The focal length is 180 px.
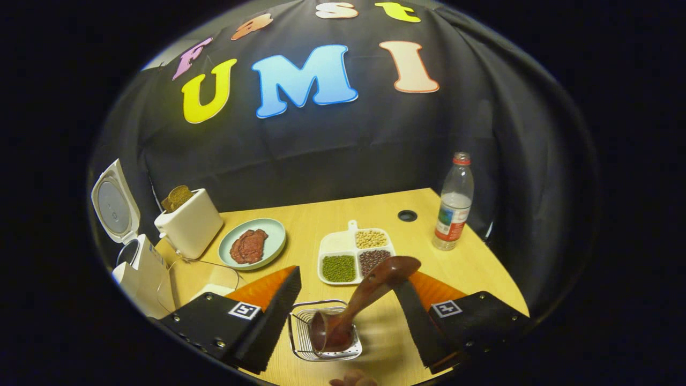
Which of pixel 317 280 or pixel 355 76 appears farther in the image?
pixel 355 76

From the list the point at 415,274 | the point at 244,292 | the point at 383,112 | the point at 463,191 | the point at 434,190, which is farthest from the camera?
the point at 434,190

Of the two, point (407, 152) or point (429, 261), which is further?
point (407, 152)

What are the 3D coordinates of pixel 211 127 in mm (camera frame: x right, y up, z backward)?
(-513, 304, -467)

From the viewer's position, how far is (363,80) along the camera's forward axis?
17.10 inches

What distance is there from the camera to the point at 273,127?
19.39 inches

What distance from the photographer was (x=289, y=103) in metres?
0.459

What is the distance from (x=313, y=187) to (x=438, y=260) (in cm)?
45.4

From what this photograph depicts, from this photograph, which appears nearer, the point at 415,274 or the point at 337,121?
the point at 415,274

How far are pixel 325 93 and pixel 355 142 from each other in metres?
0.214

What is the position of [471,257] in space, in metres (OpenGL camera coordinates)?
(0.274, -0.149, -0.276)

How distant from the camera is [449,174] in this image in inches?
10.48

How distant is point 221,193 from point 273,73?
1.864 ft

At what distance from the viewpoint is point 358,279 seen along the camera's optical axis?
0.276m

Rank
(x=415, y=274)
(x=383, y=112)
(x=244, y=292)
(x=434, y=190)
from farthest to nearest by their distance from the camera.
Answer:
(x=434, y=190), (x=383, y=112), (x=415, y=274), (x=244, y=292)

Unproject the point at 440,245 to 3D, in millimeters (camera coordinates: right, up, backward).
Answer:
(205, -118, -316)

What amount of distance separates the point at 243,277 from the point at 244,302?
1.075 feet

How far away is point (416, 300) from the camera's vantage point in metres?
0.081

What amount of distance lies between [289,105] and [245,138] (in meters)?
0.202

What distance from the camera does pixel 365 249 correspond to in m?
0.341

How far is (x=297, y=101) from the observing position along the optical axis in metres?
0.459

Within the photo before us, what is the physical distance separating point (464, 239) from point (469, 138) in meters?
0.426

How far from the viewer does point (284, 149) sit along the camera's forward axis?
52.5cm
